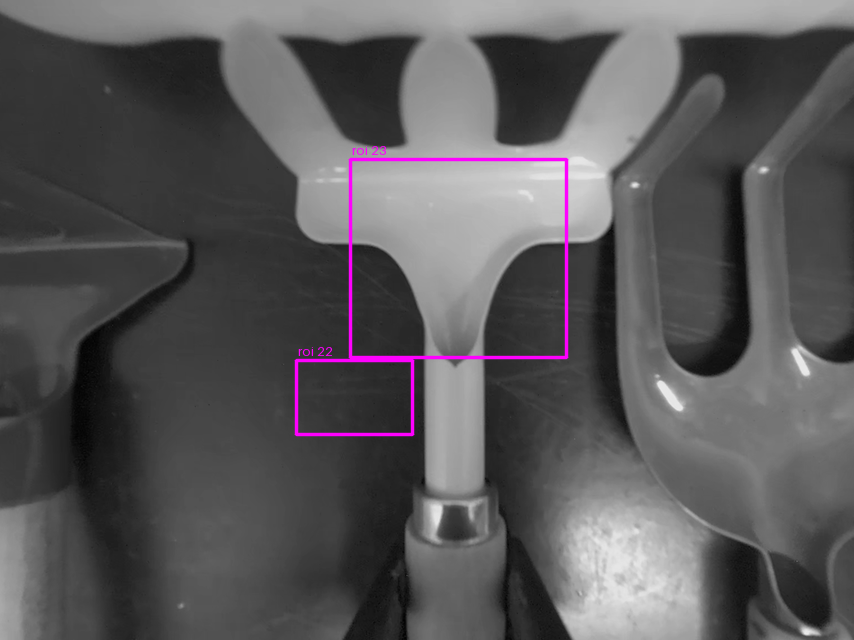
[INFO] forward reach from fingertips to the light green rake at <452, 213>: 2.5 centimeters
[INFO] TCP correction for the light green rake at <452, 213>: 0.1 centimeters left and 6.9 centimeters up
